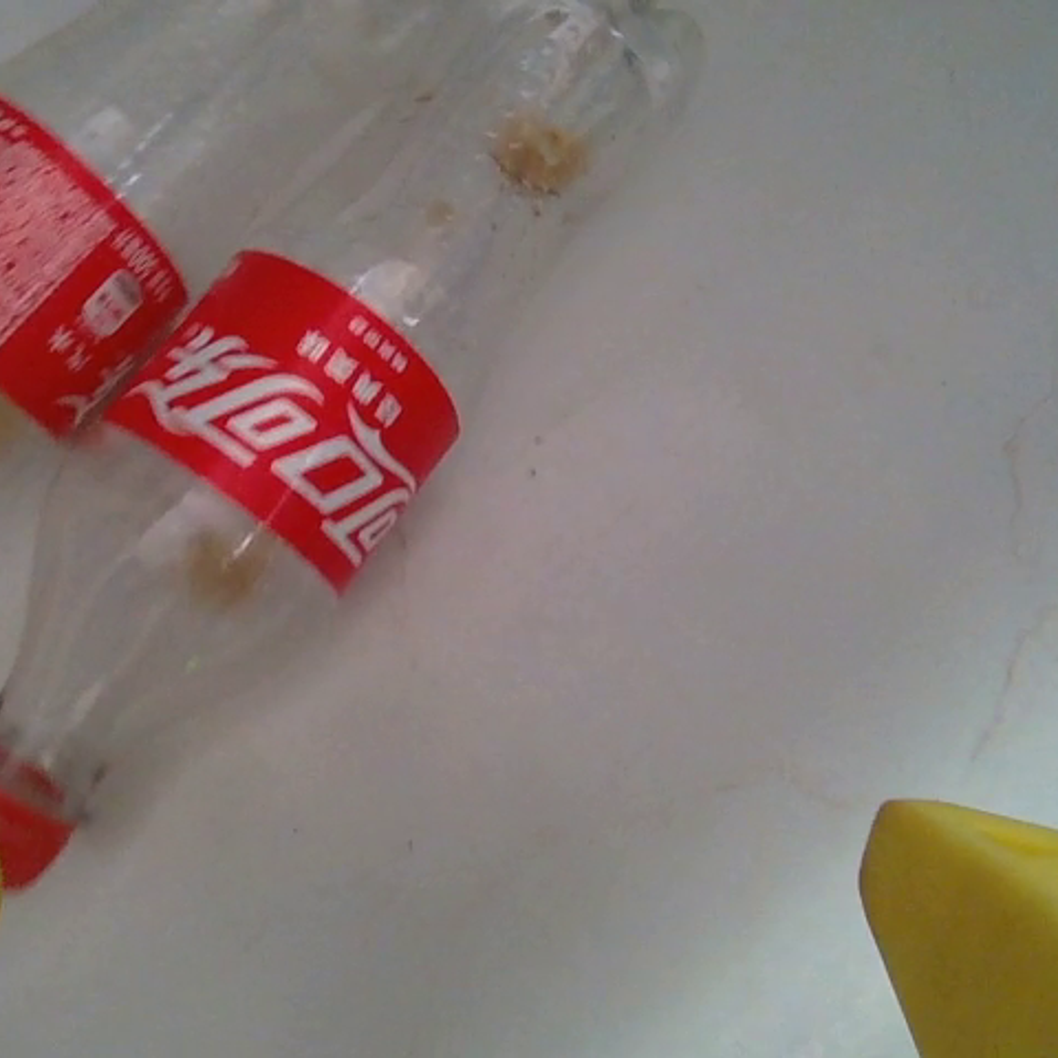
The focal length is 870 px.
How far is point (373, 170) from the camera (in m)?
0.184
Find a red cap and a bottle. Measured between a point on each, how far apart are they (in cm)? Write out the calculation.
Red cap: at (27, 836), depth: about 15.8 cm
Bottle: at (232, 490), depth: about 15.2 cm
Difference across the image: about 7.5 cm
Depth difference = 15.8 - 15.2 = 0.6 cm
Distance = sqrt(difference across the image^2 + depth difference^2) = sqrt(7.5^2 + 0.6^2) = 7.5 cm
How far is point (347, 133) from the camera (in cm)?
23.0
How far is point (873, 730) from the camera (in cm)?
20.7
